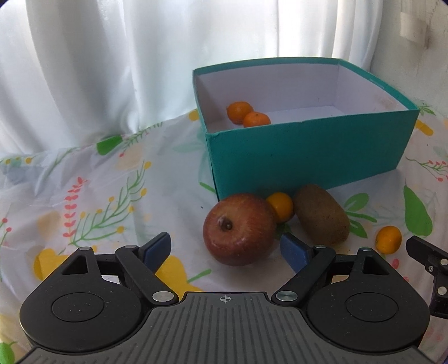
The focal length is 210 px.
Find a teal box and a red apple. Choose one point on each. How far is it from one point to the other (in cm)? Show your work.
Teal box: at (341, 126), depth ≈ 16.7 cm
Red apple: at (238, 230), depth ≈ 16.3 cm
Difference across the image ≈ 13.2 cm
Depth difference = 16.7 - 16.3 = 0.4 cm
Total distance = sqrt(difference across the image^2 + depth difference^2) = sqrt(13.2^2 + 0.4^2) = 13.2 cm
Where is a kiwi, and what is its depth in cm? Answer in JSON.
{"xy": [324, 220], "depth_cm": 18.1}
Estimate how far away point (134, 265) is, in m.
0.078
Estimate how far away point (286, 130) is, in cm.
16.2
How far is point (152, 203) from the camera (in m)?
0.258
